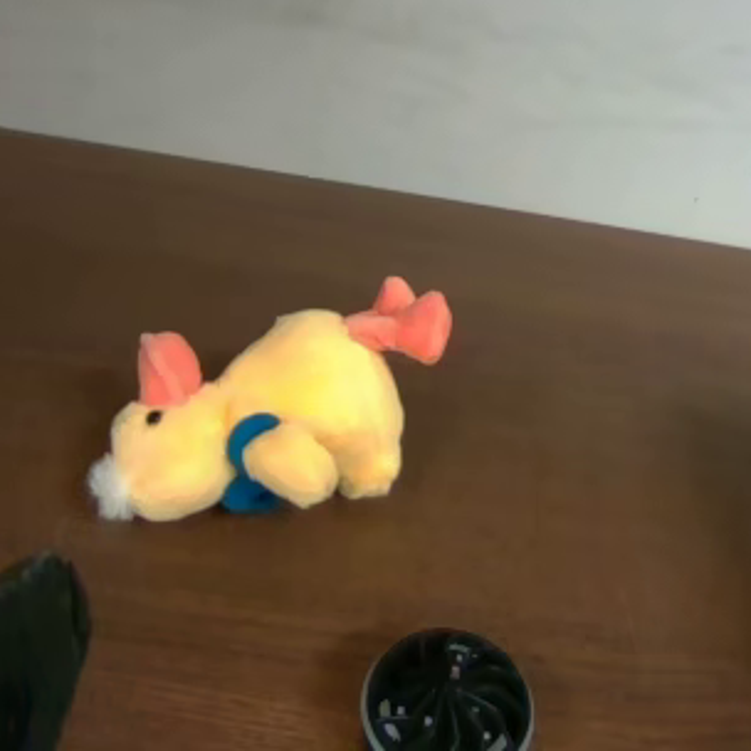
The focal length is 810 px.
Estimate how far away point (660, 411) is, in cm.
42.2
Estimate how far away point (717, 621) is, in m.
0.31
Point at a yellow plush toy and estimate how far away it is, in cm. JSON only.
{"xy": [250, 440], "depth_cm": 30.1}
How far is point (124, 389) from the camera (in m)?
0.37
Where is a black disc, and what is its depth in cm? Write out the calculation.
Location: (448, 700)
Edges: (364, 690), (527, 690)
Apparent size = 527 − 364 = 163 px
True size ≈ 5.0 cm
Depth = focal length × true size ÷ apparent size = 810 × 5.0 ÷ 163 = 24.8 cm
